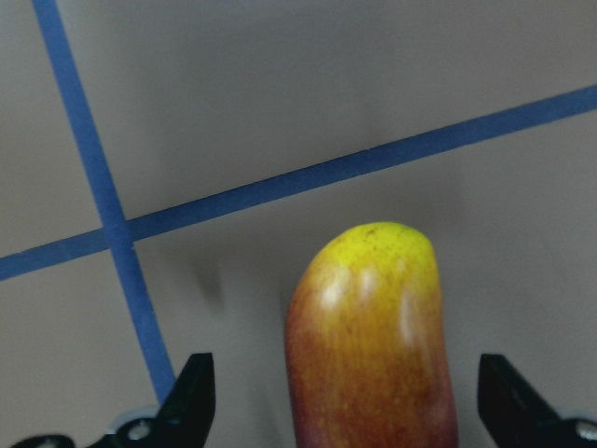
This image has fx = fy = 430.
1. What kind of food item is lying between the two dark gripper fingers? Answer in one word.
Fruit
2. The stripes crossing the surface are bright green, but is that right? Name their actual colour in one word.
Blue
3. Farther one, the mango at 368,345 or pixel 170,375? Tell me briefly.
Pixel 170,375.
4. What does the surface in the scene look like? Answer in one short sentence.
It is a flat, pale greyish surface divided by crossing lines.
